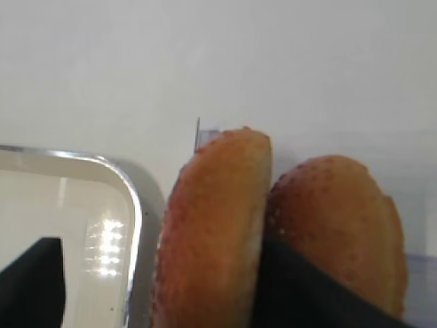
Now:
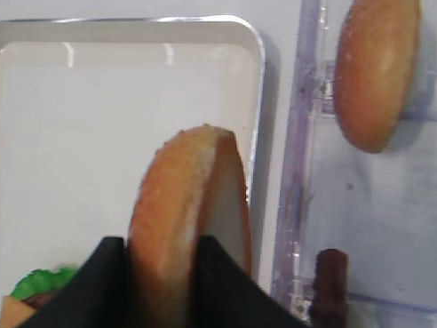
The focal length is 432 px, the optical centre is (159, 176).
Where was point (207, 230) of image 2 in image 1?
moved
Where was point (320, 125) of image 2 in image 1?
hidden
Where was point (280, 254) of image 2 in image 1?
out of view
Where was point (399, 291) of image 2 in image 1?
out of view
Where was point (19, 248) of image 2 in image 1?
out of view
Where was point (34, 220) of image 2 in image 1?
out of view
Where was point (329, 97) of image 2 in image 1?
hidden
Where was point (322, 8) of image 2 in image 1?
hidden
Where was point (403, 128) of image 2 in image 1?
out of view
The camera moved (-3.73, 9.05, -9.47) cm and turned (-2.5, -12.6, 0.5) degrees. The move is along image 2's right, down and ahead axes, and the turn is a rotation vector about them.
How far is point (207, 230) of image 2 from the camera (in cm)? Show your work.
Match in image 1: it moved, so can't triangulate
Depth by eye ~ 12.0 cm
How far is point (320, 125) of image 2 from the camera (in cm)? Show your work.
Match in image 1: hidden, so can't triangulate
Depth by eye ~ 29.3 cm
